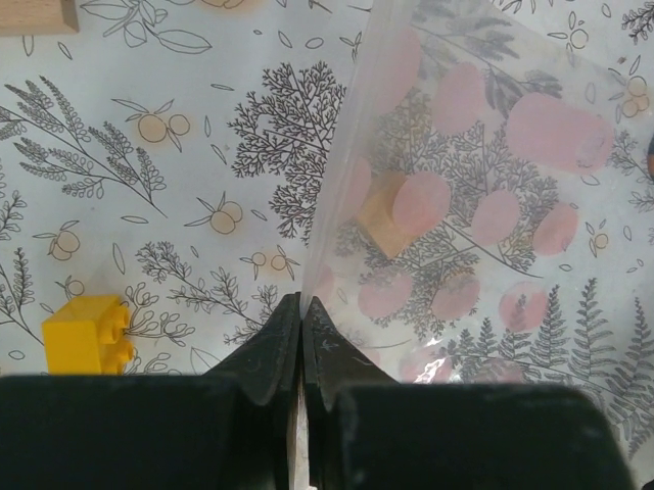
### how far is the surface at (530,172) from the surface at (439,50) in real life
Give it in meters.
0.069m

### For the surface at (34,124) and the surface at (447,343), which is farther from the camera?
the surface at (447,343)

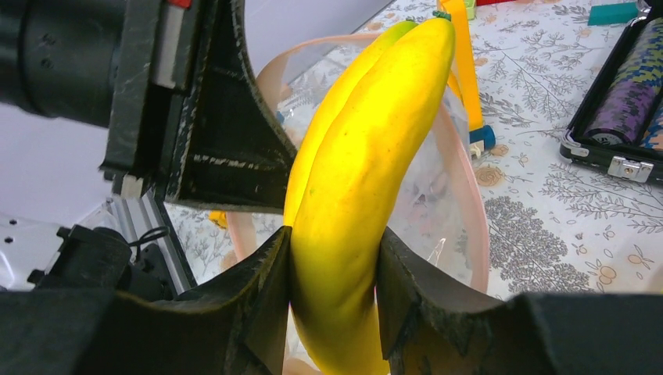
### how far is the surface at (285,187) from the surface at (223,48) in real life
Give it in meters.
0.071m

### For the surface at (363,191) and the surface at (634,277), which is farther from the camera?
the surface at (634,277)

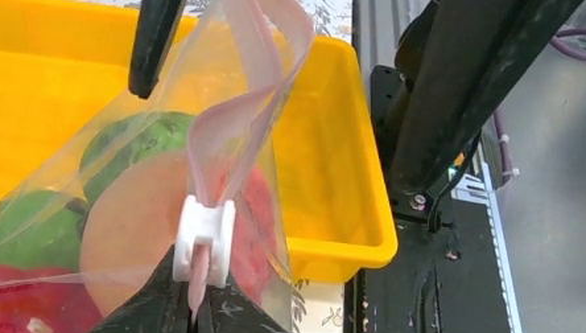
### how far is the surface at (52,79) from the surface at (329,317) in real life
Give it in meters.
0.330m

### For the surface at (519,176) and the surface at (217,297), which is farther from the camera?
the surface at (519,176)

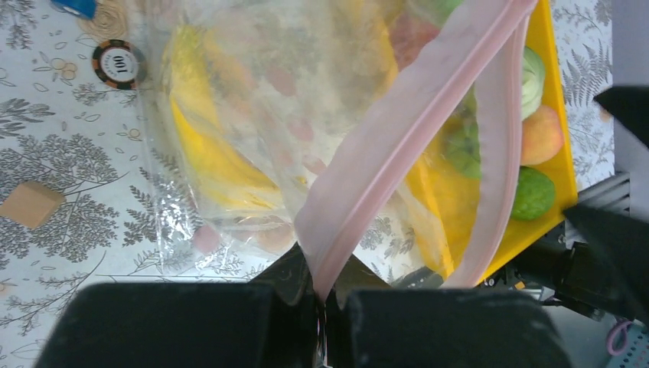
### how far is the surface at (304,125) from the surface at (34,43) in real life
Give it in meters.
0.227m

### For the surface at (631,333) and the surface at (244,305), which is farther from the camera?
the surface at (631,333)

